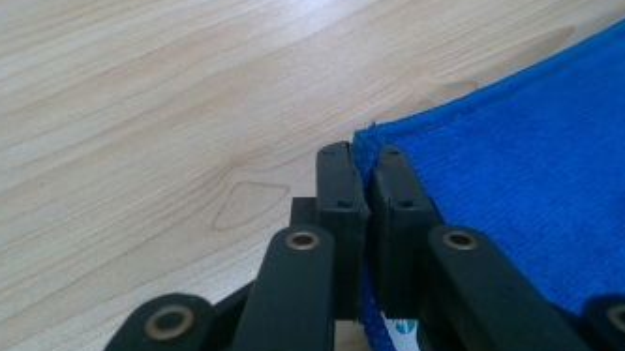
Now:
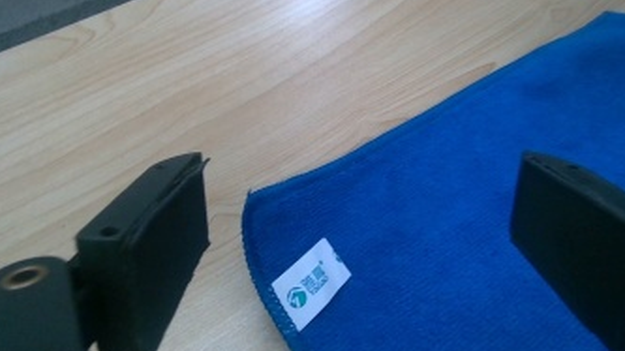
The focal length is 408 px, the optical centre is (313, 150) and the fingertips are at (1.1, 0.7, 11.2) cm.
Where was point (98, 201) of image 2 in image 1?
[88, 157]
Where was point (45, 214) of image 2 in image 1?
[19, 168]
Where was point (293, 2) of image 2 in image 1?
out of view
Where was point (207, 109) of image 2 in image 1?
[230, 54]
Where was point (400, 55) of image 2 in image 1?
[462, 9]
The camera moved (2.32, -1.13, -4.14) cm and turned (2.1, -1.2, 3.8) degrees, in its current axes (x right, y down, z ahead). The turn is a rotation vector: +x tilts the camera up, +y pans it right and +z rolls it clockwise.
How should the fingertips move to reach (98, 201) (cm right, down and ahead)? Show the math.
Match in image 1: (88, 157)
Lens distortion: small
With the camera's turn undone = (88, 157) rotated by (-2.1, 1.2, -3.8) degrees = (100, 186)
Disparity in y = 186 - 201 = -15 px
Pixels from centre = 186 - 150 = 36 px
Depth = (focal length × move down - pixels from centre × move ahead) / disparity = (408 × (-1.13) - 36 × (-4.14)) / (-15) = (-461.04 - (-149.04)) / (-15) = -312 / (-15) = 20.8 cm
Right of the camera = (x - centre x) × depth / focal length = (98 - 313) × 20.8 / 408 = -11.0 cm
Down from the camera = (y - centre y) × depth / focal length = (201 - 150) × 20.8 / 408 = 2.6 cm
From the fingertips = (right, down, depth) - fingertips = (-11.0, 2.6, 20.8) - (1.1, 0.7, 11.2) = (-12.1, 1.9, 9.6) cm
Between the fingers? no
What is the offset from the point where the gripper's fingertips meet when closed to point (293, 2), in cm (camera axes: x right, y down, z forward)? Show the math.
Match in image 1: out of view, so can't triangulate
Estimated depth ≈ 28.0 cm
Right of the camera = (x - centre x) × depth / focal length = (293 - 313) × 28.0 / 408 = -1.4 cm
Down from the camera = (y - centre y) × depth / focal length = (2 - 150) × 28.0 / 408 = -10.2 cm
From the fingertips = (right, down, depth) - fingertips = (-1.4, -10.2, 28.0) - (1.1, 0.7, 11.2) = (-2.5, -10.9, 16.8) cm
Between the fingers? no
